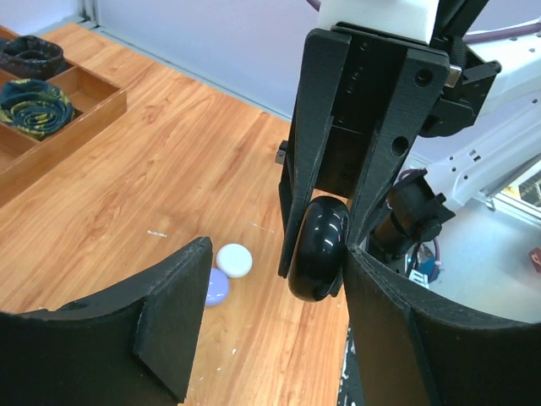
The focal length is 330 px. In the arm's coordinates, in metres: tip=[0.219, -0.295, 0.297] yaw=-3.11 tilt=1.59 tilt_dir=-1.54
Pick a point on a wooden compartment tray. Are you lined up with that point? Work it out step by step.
Wooden compartment tray: pixel (27, 158)
Spot straight below the gripper: (203, 388)
Error right in the image ≈ -0.264 m
Error up in the image ≈ 0.225 m
Image right, in the arm's axes = (cos(yaw), sin(yaw)) = (cos(-3.11), sin(-3.11)) = (-1.000, -0.032)
Image up, in the arm's axes = (-sin(yaw), cos(yaw)) = (0.032, -1.000)
Move = error right × image right + error up × image up = -0.264 × (-1.000, -0.032) + 0.225 × (0.032, -1.000) = (0.271, -0.217) m
Goal = tip + move = (0.219, -0.295) + (0.271, -0.217) = (0.490, -0.512) m
Length of the move = √(0.271² + (-0.217)²) = 0.347 m
Lined up (within 0.02 m)? 0.347 ≥ 0.02, so no
